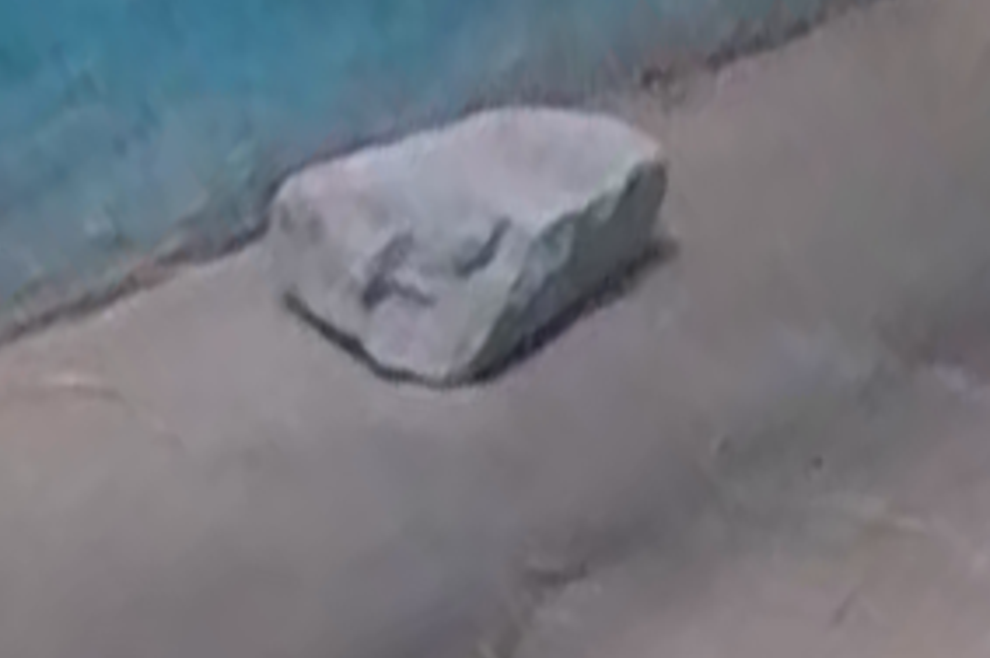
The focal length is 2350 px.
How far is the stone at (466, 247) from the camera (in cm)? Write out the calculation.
Edges: (278, 286), (666, 165)
Actual span: about 20.9 cm
Span in pixels = sqrt((666 - 278)^2 + (286 - 165)^2) = 406 px
Distance = focal length * actual span / span in pixels = 2350 * 20.9 / 406 = 121.0 cm
